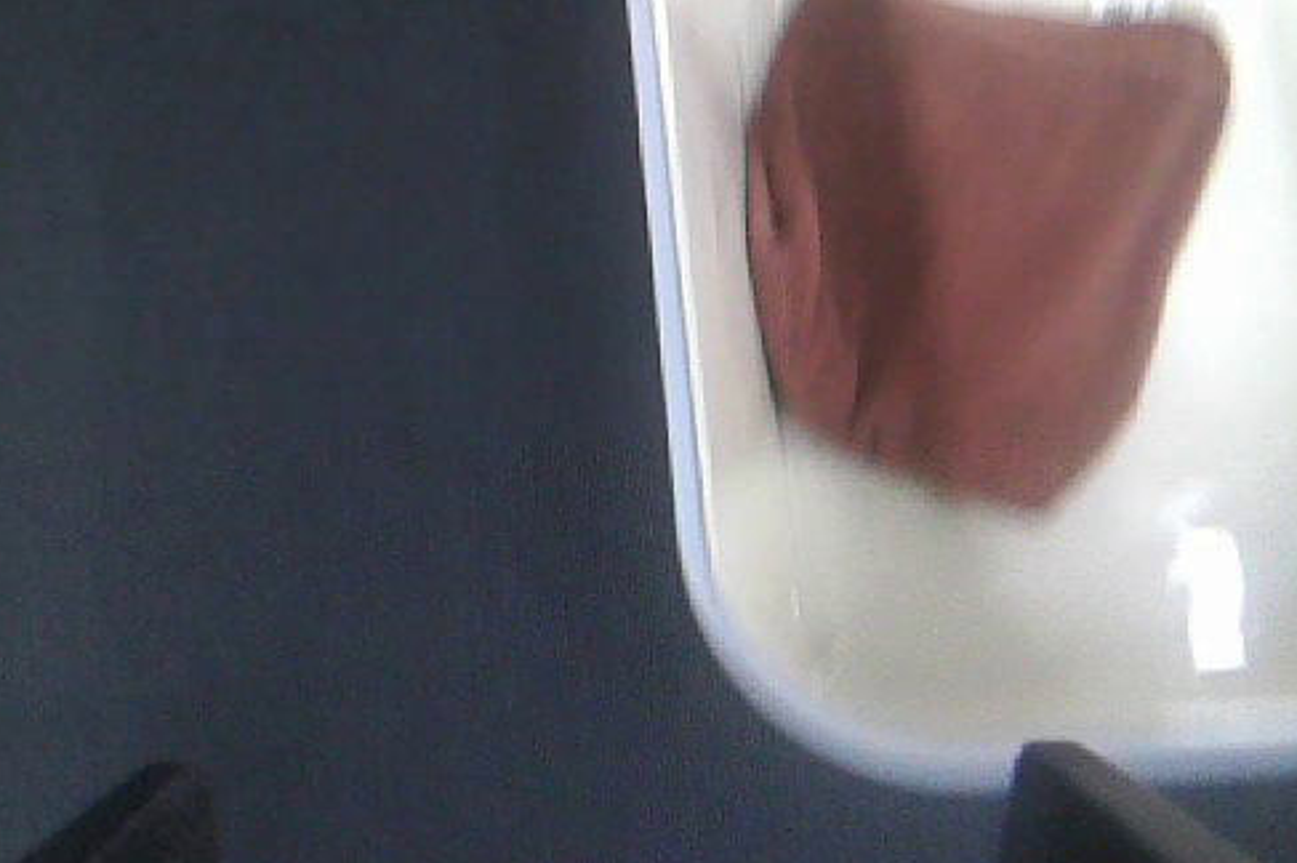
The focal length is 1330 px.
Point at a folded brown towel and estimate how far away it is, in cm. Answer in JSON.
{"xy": [978, 265], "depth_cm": 44.3}
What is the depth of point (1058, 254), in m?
0.44
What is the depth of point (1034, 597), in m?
0.43
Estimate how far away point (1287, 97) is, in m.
0.45
